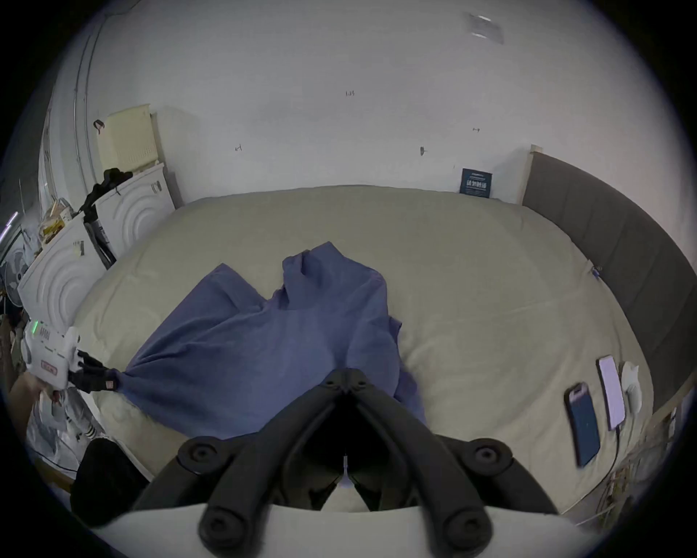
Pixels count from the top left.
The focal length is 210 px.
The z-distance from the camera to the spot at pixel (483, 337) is two hundred eighty-three millimetres.
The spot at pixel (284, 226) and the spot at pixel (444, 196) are six hundred ninety-seven millimetres apart.
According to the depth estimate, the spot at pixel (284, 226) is six hundred seven millimetres from the camera.
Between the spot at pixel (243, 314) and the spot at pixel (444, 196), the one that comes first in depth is the spot at pixel (243, 314).
